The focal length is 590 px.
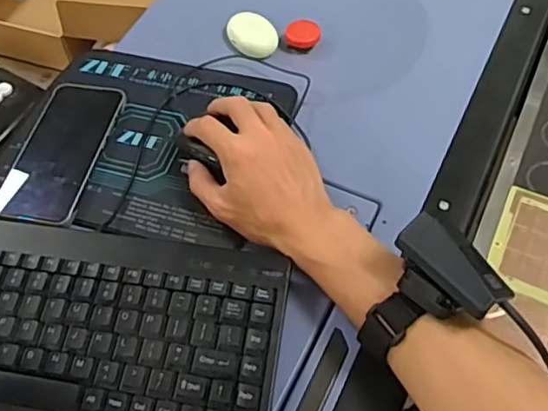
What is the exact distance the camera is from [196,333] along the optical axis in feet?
1.368

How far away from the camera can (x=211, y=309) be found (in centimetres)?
42.6

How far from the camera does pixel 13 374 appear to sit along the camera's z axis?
0.406 meters

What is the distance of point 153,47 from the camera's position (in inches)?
24.87

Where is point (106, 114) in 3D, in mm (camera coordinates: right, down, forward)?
(-161, -88, 554)

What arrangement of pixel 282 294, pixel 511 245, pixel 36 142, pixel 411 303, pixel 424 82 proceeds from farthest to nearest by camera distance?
pixel 424 82 → pixel 36 142 → pixel 511 245 → pixel 282 294 → pixel 411 303

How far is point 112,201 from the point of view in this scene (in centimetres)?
51.0

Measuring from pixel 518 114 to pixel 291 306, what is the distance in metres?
0.287

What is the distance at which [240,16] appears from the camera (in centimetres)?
66.3

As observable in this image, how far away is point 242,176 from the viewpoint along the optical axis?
45.2cm

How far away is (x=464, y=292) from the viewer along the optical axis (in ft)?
1.180

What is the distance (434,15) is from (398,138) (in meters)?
0.188

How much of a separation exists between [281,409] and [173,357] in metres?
0.082

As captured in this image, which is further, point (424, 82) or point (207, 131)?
point (424, 82)

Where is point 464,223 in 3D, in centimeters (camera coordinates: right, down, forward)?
(15.2, 1.4, 49.4)

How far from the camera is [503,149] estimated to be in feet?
1.759

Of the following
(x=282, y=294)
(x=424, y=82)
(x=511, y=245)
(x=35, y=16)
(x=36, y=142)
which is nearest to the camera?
(x=282, y=294)

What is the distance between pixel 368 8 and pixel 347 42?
53 mm

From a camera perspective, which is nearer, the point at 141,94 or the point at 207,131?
the point at 207,131

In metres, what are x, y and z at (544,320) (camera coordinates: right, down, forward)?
(0.192, 0.081, 0.446)

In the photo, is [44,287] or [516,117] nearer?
[44,287]

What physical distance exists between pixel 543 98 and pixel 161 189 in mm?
365

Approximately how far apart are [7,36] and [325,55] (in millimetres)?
806
